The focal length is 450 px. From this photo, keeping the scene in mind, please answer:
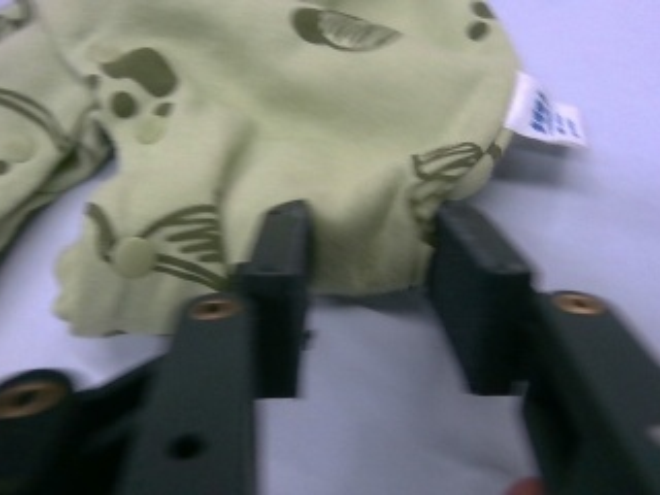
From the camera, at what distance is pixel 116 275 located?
0.10m

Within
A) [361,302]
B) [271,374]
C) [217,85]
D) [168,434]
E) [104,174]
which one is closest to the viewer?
[168,434]

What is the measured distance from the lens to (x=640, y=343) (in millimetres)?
64

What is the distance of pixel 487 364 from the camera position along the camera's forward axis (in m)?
0.08

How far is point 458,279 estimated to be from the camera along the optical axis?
0.08 meters

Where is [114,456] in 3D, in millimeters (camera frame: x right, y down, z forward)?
(-29, 28, 60)

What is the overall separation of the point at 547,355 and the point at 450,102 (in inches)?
2.91

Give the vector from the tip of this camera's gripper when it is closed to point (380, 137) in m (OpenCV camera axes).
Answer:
(0.003, -0.036, 0.007)

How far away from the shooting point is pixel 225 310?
0.07m

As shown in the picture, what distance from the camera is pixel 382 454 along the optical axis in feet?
0.30

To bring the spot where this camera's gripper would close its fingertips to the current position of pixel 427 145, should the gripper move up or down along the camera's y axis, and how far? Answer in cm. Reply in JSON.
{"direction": "up", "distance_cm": 3.2}

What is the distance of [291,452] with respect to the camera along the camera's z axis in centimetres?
9.6

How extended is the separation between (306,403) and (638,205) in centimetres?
9.5

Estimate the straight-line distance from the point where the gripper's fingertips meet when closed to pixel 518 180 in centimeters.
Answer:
4.5

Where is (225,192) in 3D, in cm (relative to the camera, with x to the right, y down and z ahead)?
(-2.4, -1.3, 10.5)

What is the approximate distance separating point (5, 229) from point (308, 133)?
0.10 meters

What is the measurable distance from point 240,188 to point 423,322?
0.176 ft

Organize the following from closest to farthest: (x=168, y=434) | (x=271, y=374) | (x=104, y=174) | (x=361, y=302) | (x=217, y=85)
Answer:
(x=168, y=434) < (x=271, y=374) < (x=361, y=302) < (x=217, y=85) < (x=104, y=174)

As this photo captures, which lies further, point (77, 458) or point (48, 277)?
point (48, 277)

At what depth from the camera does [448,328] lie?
96 millimetres

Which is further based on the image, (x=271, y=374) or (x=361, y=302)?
(x=361, y=302)

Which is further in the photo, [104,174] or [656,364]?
[104,174]

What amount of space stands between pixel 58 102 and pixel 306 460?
0.14 m

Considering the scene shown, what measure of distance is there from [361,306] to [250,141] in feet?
0.17

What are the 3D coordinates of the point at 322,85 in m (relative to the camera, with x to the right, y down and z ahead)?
(-0.002, -0.045, 0.124)

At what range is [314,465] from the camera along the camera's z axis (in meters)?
0.09

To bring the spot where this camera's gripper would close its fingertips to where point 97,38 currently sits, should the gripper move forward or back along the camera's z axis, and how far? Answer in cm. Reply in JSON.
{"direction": "forward", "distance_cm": 2.9}
